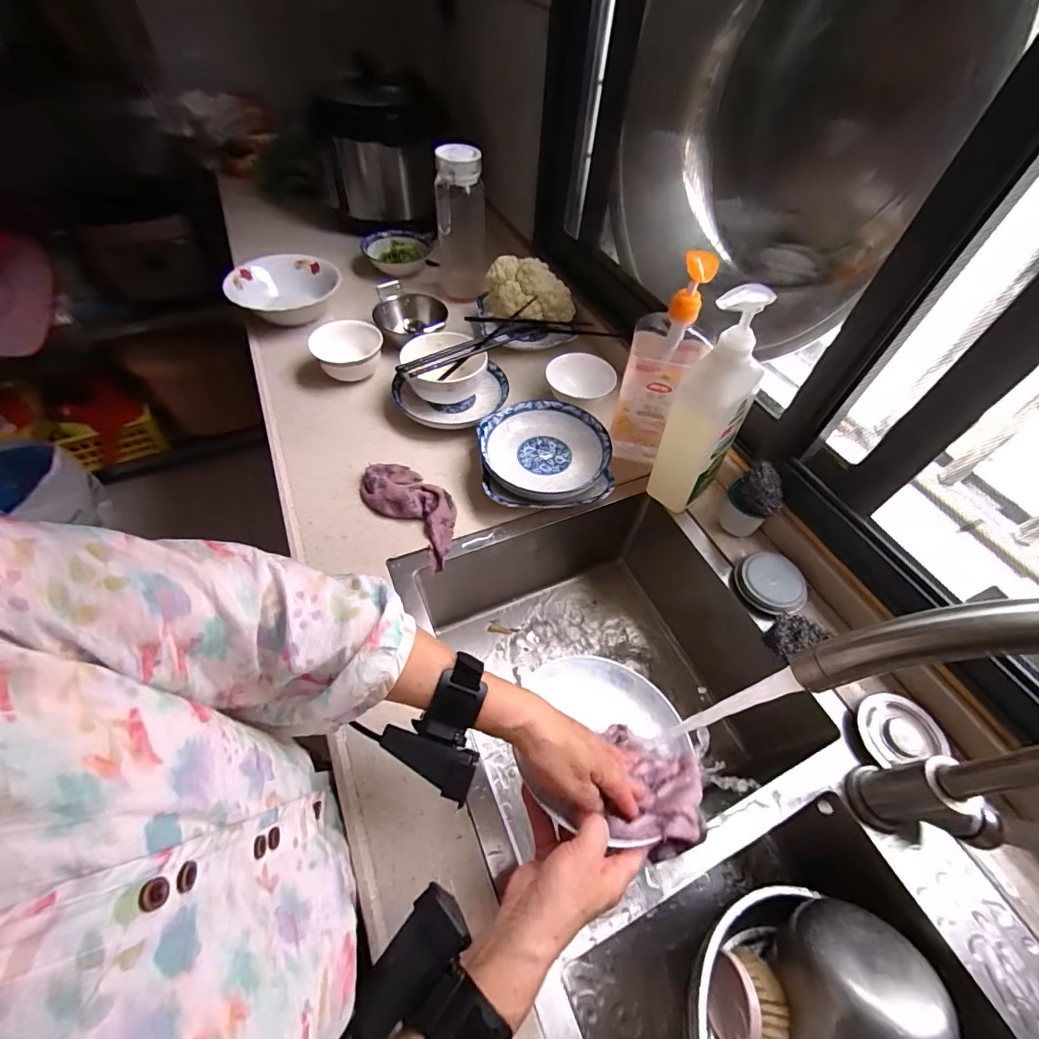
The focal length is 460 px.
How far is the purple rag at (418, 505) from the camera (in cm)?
61.0
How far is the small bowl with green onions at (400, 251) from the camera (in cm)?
97.9
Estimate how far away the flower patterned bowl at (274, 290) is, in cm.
85.0
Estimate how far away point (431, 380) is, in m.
0.696
